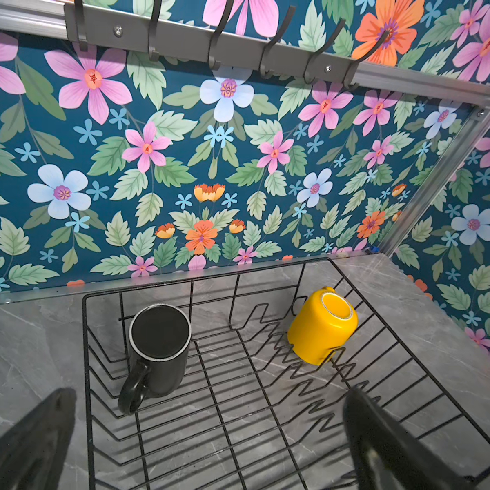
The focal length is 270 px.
To drag the yellow mug at [324, 324] away from the black mug at [158, 332], should I pull it rightward in the picture? Yes.
A person stands opposite the camera, facing it. Is 'reach right from the yellow mug at [324, 324]' the right advice for getting the black mug at [158, 332]? Yes.
